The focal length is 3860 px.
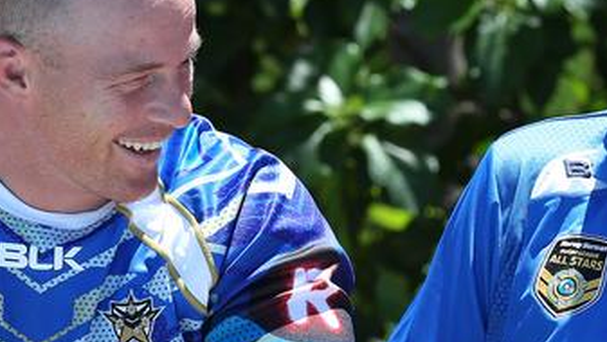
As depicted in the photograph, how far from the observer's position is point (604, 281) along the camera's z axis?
570 centimetres

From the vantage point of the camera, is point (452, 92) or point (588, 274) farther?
point (452, 92)

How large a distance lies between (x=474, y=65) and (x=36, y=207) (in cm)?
319

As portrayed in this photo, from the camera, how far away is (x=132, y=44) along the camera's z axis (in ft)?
17.4

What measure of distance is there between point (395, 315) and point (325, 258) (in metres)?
2.94

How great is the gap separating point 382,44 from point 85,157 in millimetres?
3759

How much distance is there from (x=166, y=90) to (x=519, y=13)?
10.8 feet

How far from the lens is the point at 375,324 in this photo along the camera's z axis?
28.8 feet

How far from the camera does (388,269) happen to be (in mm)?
8821

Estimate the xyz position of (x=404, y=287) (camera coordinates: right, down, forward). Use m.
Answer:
(0.22, 0.26, 8.55)

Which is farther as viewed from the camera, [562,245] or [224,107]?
[224,107]

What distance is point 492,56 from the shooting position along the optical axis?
28.1 feet

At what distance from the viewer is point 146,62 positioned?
5.32 meters

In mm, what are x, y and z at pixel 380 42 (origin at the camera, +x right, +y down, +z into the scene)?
(183, -304, 9115)

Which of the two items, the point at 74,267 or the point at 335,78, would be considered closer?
the point at 74,267

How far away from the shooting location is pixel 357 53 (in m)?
8.64

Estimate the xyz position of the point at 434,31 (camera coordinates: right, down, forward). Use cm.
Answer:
(29, -31, 847)

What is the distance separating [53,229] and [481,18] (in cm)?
318

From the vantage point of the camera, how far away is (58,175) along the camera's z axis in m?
5.50

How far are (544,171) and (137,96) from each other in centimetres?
83

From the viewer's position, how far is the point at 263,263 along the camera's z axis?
5497 mm
